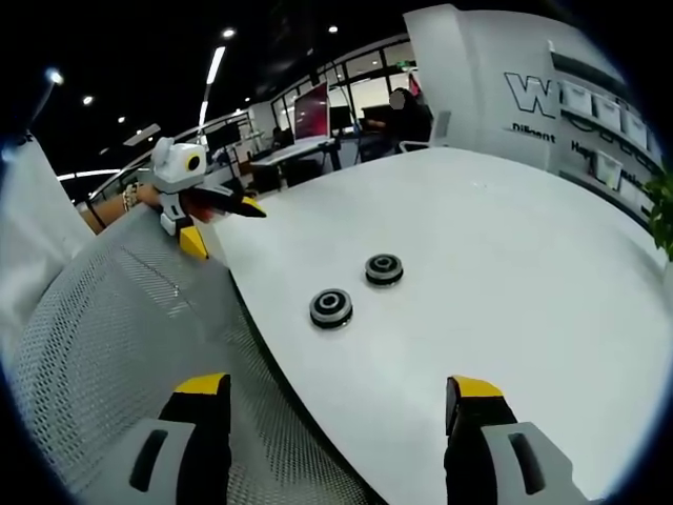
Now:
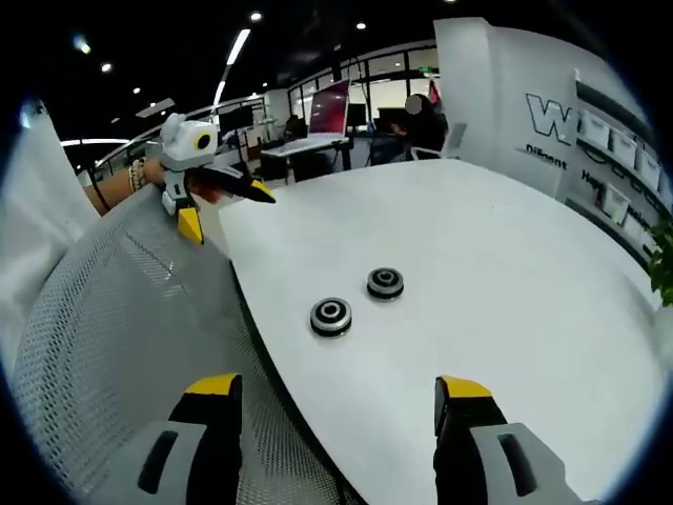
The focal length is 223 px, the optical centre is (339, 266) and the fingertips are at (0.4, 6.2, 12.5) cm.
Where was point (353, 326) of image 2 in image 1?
[354, 315]
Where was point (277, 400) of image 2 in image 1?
[287, 405]
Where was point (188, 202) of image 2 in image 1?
[188, 221]
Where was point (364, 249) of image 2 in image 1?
[359, 240]
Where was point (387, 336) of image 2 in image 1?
[390, 321]
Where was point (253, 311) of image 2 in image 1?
[253, 313]
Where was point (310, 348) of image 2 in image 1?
[311, 341]
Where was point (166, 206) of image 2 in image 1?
[166, 227]
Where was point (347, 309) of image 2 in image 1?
[346, 299]
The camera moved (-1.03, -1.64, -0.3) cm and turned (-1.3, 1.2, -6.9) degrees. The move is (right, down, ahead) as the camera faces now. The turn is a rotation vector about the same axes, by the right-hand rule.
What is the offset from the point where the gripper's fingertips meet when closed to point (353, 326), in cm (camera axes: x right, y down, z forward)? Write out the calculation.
In image 1: (354, 315)
Lens distortion: too large to triangulate
Estimated depth ≈ 22.7 cm
Right of the camera ≈ 1.5 cm
Down from the camera ≈ 6.3 cm
From the fingertips = (right, down, depth) - fingertips = (1.5, 6.3, 22.7) - (0.4, 6.2, 12.5) = (1.1, 0.1, 10.2) cm
Between the fingers? no
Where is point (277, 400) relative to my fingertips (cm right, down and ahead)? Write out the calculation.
In image 1: (287, 405)
Lens distortion: too large to triangulate
Estimated depth ≈ 17.5 cm
Right of the camera ≈ -5.8 cm
Down from the camera ≈ 12.4 cm
From the fingertips = (right, down, depth) - fingertips = (-5.8, 12.4, 17.5) - (0.4, 6.2, 12.5) = (-6.2, 6.2, 5.0) cm
Between the fingers? no
